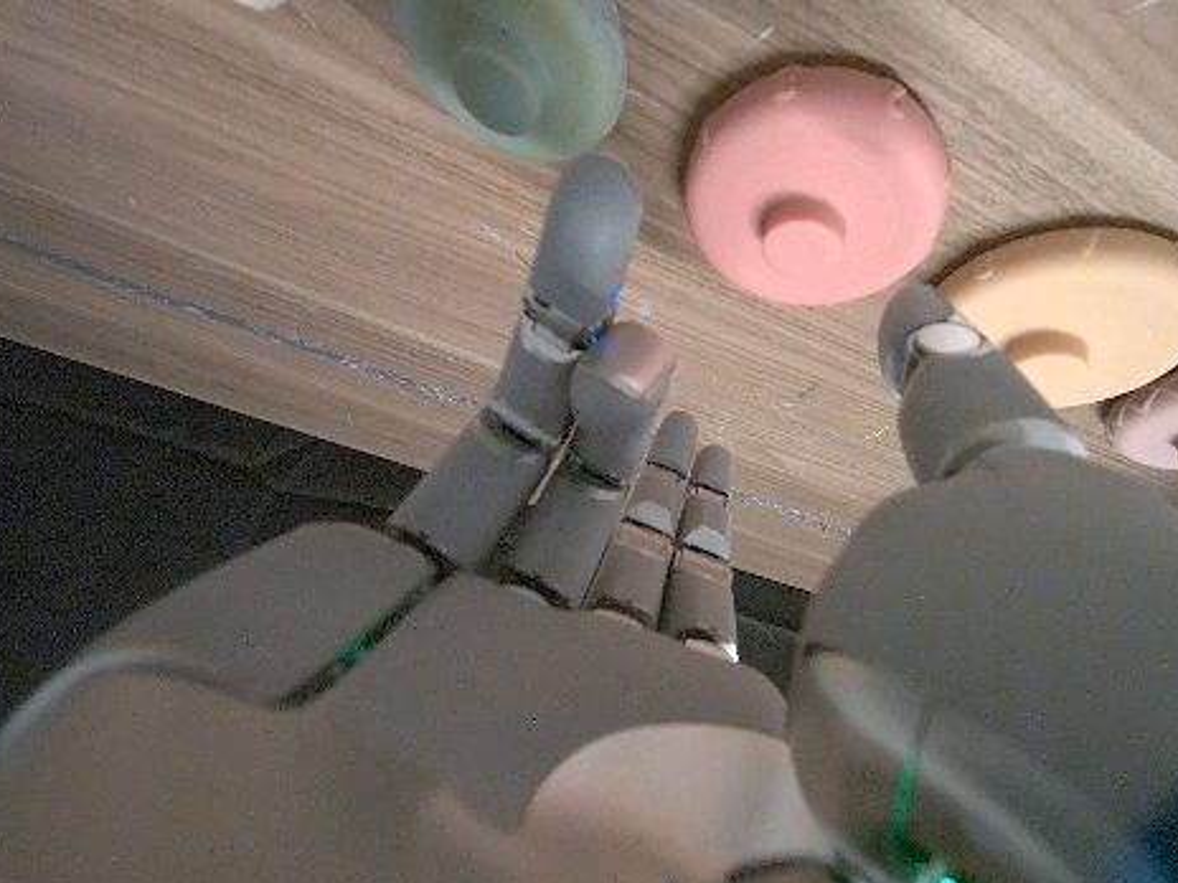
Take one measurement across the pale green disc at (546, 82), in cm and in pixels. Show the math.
Real size ≈ 6.1 cm
Endpoints: (422, 82), (625, 82)
Size in pixels = 625 - 422 = 203 px
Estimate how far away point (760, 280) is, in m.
0.21
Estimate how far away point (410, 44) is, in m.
0.16
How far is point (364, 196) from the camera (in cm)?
24.8
